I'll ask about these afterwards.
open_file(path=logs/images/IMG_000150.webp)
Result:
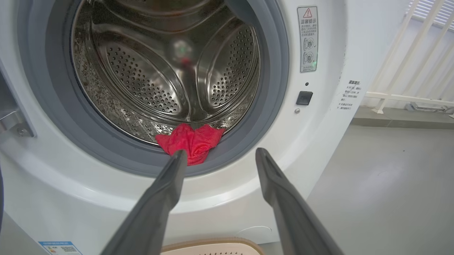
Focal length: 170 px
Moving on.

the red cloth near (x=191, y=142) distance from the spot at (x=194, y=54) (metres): 0.33
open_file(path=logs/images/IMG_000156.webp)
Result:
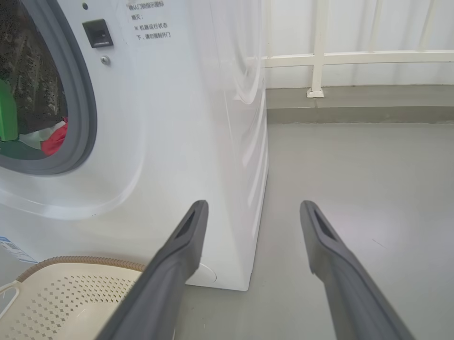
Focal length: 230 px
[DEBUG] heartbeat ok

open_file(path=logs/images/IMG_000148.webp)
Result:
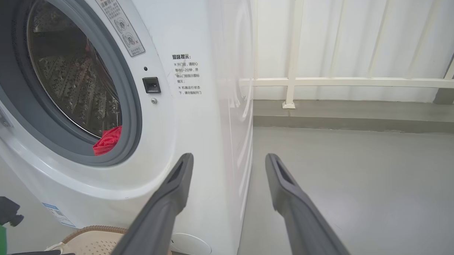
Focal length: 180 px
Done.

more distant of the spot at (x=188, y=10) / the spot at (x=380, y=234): spot at (x=380, y=234)
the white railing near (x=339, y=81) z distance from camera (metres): 1.07
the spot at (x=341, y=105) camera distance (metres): 1.14
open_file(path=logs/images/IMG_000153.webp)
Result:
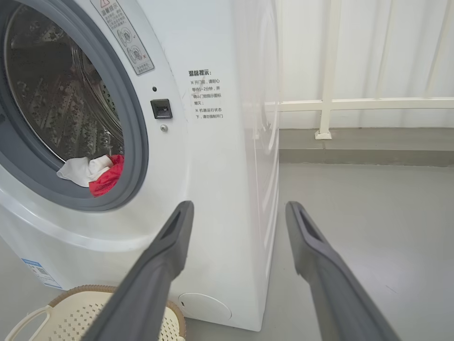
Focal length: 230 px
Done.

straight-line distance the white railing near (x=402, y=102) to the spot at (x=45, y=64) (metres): 1.30
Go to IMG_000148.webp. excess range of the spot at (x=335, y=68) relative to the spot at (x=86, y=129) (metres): 0.63
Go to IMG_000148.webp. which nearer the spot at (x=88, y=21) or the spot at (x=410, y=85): spot at (x=88, y=21)
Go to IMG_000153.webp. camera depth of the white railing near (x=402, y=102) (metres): 1.01
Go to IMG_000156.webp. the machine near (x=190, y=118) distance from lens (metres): 0.23
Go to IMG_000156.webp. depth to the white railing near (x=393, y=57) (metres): 0.94
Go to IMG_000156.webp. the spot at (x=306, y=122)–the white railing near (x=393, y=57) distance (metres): 0.44
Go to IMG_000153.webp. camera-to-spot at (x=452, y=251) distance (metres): 0.57
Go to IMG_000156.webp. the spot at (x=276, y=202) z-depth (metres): 0.67
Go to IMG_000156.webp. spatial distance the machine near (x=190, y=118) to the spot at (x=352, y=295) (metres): 0.21
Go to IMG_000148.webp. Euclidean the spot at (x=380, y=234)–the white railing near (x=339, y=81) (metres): 0.84
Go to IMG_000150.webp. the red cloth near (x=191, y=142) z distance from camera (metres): 0.33
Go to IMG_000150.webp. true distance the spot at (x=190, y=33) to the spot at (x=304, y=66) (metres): 0.39
